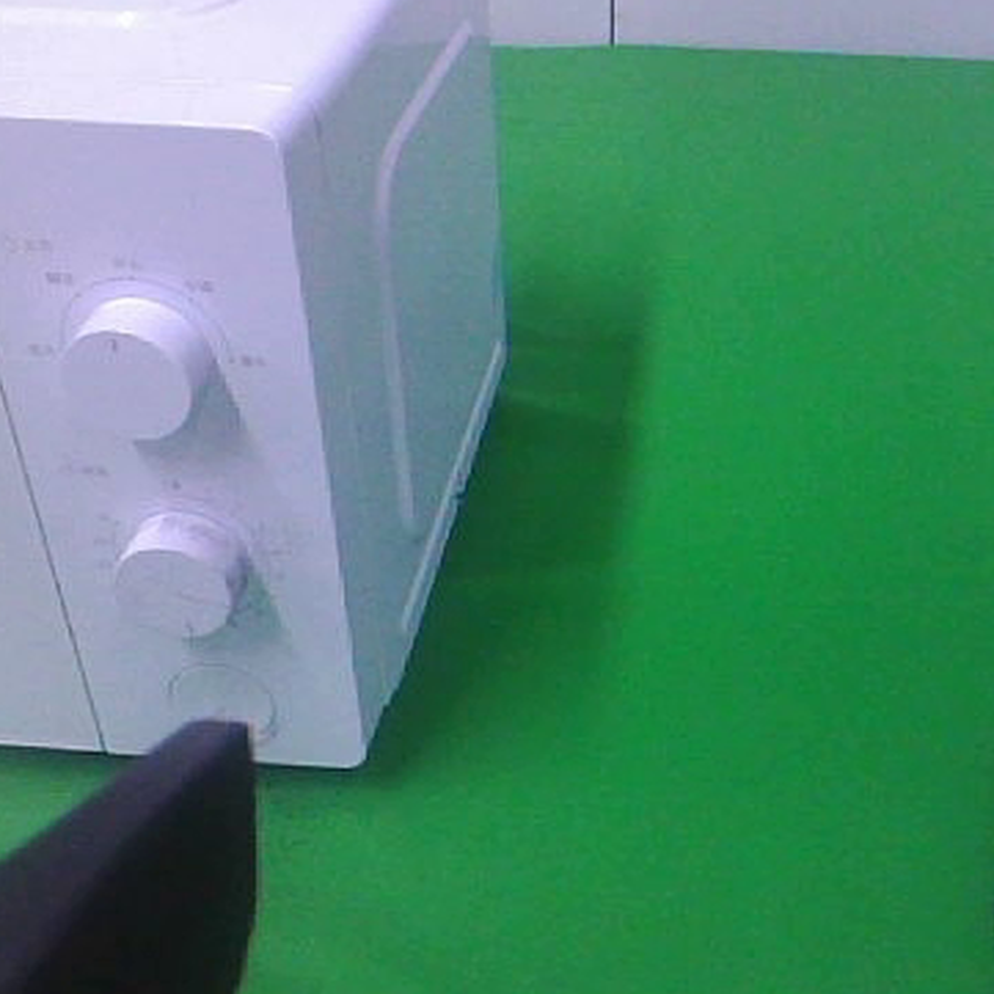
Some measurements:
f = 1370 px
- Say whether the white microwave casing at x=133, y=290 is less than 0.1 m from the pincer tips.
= No.
